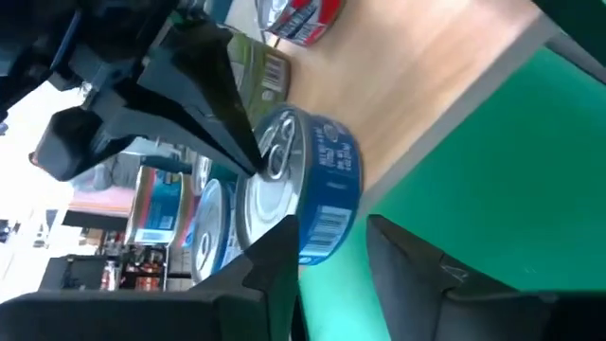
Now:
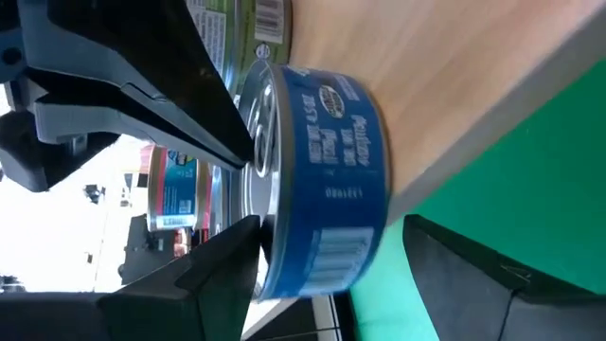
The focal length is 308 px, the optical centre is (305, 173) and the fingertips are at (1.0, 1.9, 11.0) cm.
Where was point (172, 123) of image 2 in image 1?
[212, 136]
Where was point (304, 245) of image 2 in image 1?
[311, 214]
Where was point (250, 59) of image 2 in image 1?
[257, 99]
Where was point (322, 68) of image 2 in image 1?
[317, 113]
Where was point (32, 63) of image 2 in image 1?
[141, 83]
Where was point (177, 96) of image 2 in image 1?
[224, 115]
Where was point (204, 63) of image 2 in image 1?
[237, 100]
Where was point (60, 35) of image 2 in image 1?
[167, 69]
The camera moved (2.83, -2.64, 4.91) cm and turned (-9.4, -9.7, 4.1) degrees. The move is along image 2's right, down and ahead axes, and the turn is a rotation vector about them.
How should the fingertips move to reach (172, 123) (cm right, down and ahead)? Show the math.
Match in image 1: (212, 136)
Lens distortion: small
Corrected for the turn = (212, 136) rotated by (9.4, 9.7, -4.1) degrees = (261, 91)
Shift in x = 261 - 172 = 89 px
Pixels from centre = 261 - 305 = -44 px
Depth = (focal length · move right - pixels from centre · move ahead) / shift = (308 · 2.83 - (-44) · 4.91) / 89 = (871.64 - (-216.04)) / 89 = 1087.68 / 89 = 12.2 cm
Right of the camera = (x - centre x) · depth / focal length = (172 - 305) · 12.2 / 308 = -5.3 cm
Down from the camera = (y - centre y) · depth / focal length = (123 - 173) · 12.2 / 308 = -2.0 cm
Offset = (right, down, depth) - fingertips = (-5.3, -2.0, 12.2) - (1.0, 1.9, 11.0) = (-6.3, -3.9, 1.2) cm
Would closing now pinch that exact spot? no
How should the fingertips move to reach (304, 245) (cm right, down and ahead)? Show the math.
Match in image 1: (311, 214)
Lens distortion: small
Corrected for the turn = (311, 214) rotated by (9.4, 9.7, -4.1) degrees = (365, 161)
Shift in y = 161 - 245 = -84 px
Pixels from centre = 161 - 173 = -12 px
Depth = (focal length · move down - pixels from centre · move ahead) / shift = (308 · (-2.64) - (-12) · 4.91) / (-84) = (-813.12 - (-58.92)) / (-84) = -754.2 / (-84) = 9.0 cm
Right of the camera = (x - centre x) · depth / focal length = (304 - 305) · 9.0 / 308 = 0.0 cm
Down from the camera = (y - centre y) · depth / focal length = (245 - 173) · 9.0 / 308 = 2.1 cm
Offset = (right, down, depth) - fingertips = (0.0, 2.1, 9.0) - (1.0, 1.9, 11.0) = (-1.0, 0.2, -2.0) cm
Would closing now pinch that exact spot? yes
